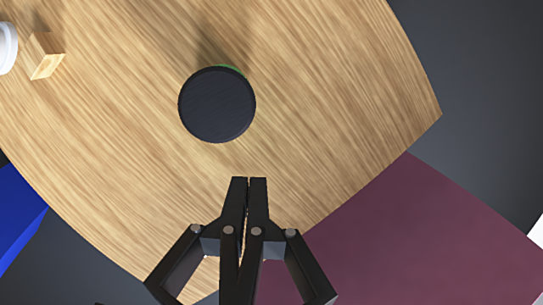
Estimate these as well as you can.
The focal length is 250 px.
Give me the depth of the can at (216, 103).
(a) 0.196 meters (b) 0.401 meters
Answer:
a
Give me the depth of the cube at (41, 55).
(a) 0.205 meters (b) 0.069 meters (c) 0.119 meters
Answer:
a
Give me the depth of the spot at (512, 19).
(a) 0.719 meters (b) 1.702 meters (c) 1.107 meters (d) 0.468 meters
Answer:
c
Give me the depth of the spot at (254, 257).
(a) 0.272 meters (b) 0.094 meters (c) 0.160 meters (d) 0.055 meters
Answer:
b
